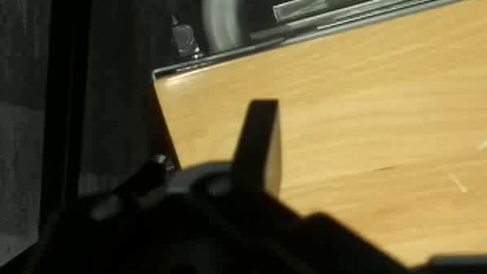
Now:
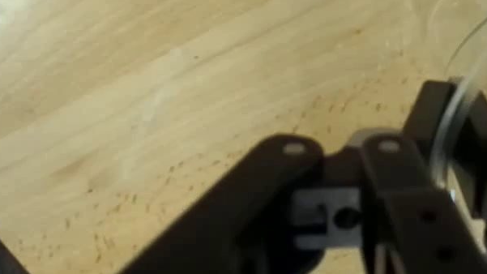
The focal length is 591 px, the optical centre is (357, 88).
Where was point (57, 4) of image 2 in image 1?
hidden
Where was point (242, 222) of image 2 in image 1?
on the gripper
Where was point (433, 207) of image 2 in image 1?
on the gripper
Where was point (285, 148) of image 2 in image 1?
on the gripper
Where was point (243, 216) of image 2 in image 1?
on the gripper
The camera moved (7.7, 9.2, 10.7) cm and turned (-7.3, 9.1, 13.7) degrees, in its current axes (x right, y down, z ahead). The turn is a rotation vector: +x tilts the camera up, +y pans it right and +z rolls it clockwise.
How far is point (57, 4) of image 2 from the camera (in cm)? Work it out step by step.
Same point in image 1: hidden, so can't triangulate
Depth ≈ 22.1 cm
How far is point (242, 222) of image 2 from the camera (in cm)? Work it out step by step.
Same point in image 1: it moves with the camera, so can't triangulate
Depth ≈ 10.3 cm
